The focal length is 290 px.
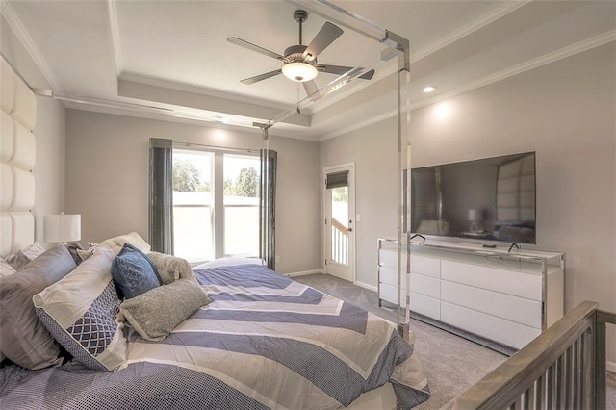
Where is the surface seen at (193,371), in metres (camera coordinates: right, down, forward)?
(-0.48, 0.69, 1.21)

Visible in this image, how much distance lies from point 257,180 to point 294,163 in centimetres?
76

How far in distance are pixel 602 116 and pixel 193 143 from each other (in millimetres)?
4677

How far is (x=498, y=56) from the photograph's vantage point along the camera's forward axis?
260 centimetres

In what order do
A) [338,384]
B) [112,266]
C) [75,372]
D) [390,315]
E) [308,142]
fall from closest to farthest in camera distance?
[75,372] → [338,384] → [112,266] → [390,315] → [308,142]

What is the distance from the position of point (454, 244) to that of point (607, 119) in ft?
5.27

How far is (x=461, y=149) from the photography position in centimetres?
336

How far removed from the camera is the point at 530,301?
2393 millimetres

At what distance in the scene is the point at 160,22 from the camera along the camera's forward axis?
2502 mm

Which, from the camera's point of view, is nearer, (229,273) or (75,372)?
(75,372)

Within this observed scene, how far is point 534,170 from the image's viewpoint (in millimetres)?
2547

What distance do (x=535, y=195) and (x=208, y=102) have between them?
155 inches

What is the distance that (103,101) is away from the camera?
277cm

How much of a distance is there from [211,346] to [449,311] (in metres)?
2.53

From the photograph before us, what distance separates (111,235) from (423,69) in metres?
4.39

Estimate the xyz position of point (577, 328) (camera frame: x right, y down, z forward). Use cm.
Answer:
(123, 57, 133)

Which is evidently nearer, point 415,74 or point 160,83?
point 415,74

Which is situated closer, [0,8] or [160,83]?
[0,8]

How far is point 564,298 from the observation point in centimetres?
256

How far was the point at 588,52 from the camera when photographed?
95.4 inches

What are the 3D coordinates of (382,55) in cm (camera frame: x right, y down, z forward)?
(51, -101, 196)

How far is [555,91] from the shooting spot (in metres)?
2.62

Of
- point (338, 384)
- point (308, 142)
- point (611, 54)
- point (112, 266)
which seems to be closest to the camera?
point (338, 384)
